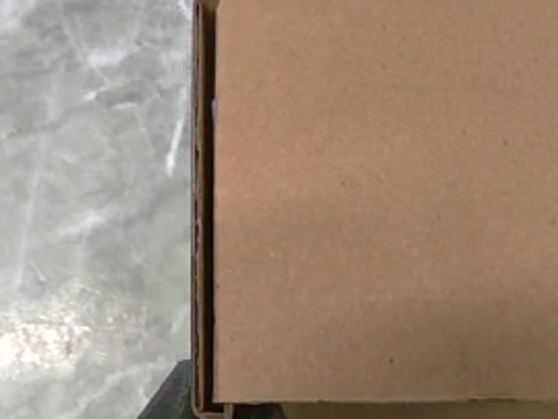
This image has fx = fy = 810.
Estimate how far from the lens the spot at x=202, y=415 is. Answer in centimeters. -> 11.3 centimeters
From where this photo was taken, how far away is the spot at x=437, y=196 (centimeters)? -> 10.6 centimeters
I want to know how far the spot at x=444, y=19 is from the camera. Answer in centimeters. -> 11.1 centimeters
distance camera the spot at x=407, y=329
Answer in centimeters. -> 10.2 centimeters
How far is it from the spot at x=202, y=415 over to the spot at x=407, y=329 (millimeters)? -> 33 millimeters
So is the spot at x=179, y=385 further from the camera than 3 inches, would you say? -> yes
